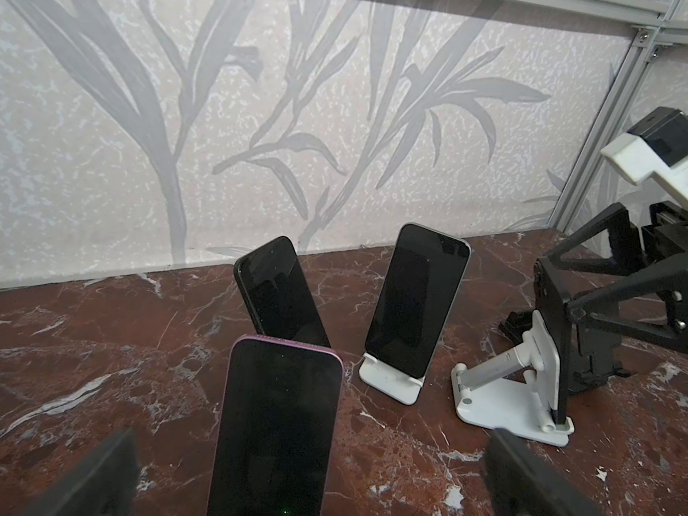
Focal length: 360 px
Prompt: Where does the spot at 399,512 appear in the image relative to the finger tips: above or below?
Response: In the image, the spot at 399,512 is below the finger tips.

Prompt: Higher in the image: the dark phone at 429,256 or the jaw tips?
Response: The dark phone at 429,256 is higher in the image.

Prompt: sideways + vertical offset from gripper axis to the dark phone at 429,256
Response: It's 11.8cm right and 8.5cm down.

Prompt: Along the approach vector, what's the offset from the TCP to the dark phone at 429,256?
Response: 25.5cm along the approach axis.

